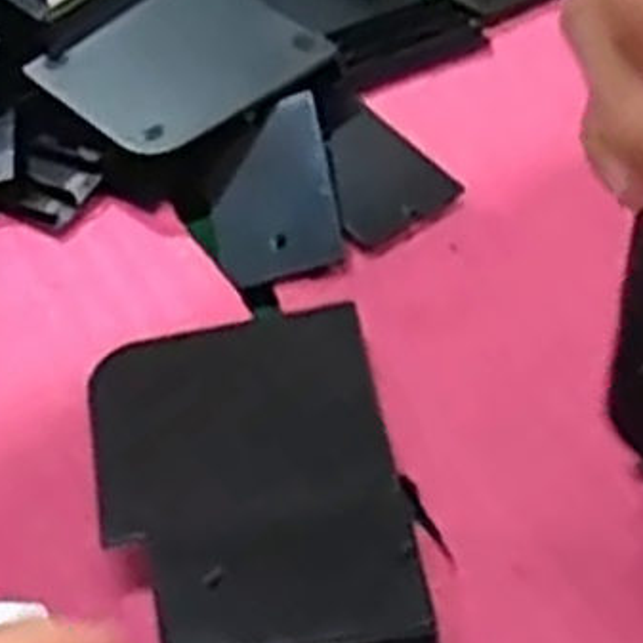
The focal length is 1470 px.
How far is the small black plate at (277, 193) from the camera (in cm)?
42.9
